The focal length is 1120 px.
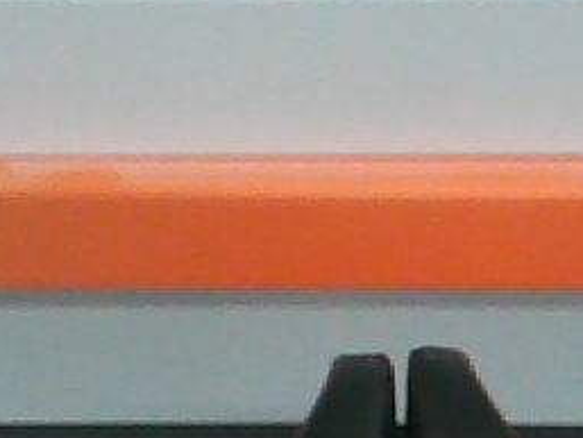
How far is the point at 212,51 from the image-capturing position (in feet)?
0.783

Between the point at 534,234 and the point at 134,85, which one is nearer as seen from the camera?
the point at 534,234

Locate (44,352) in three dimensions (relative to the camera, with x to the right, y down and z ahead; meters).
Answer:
(-0.054, 0.029, 0.256)

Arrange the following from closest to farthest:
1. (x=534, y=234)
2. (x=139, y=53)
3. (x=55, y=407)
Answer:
(x=534, y=234) < (x=139, y=53) < (x=55, y=407)

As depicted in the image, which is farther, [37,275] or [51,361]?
[51,361]

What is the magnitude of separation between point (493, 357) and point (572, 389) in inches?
0.75

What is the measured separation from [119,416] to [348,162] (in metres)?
0.081

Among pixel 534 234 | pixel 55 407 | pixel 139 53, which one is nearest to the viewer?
pixel 534 234

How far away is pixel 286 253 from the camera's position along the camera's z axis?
229 millimetres

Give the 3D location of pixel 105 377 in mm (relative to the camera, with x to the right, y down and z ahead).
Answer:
(-41, 35, 258)

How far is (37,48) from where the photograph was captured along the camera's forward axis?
0.797 feet

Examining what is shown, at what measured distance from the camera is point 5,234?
234 mm

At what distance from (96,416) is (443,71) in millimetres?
113

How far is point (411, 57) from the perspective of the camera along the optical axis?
234mm

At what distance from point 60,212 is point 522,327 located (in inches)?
3.93

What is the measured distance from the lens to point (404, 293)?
0.239m

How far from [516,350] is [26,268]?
0.341 feet

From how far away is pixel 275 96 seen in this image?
0.790ft

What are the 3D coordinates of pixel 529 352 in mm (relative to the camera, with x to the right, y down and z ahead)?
(51, 29, 242)

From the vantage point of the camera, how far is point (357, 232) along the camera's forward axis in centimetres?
22.6

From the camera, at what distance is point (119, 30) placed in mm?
239

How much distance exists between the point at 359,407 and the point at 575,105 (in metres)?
0.146

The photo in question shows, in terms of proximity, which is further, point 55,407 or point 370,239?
point 55,407
